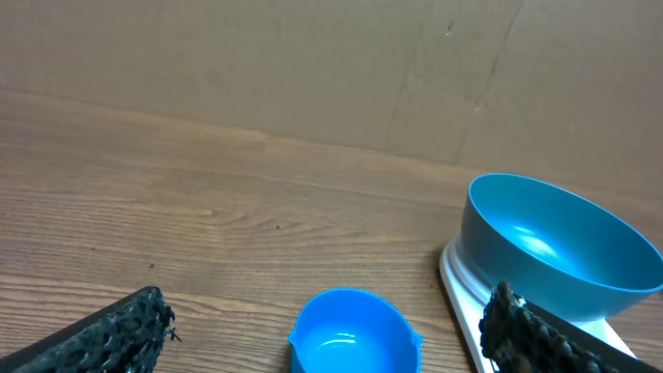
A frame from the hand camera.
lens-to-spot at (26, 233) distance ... 303 millimeters
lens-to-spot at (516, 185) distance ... 376 millimeters
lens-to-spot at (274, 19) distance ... 512 millimeters
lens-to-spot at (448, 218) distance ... 471 millimeters
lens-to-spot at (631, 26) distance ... 540 millimeters
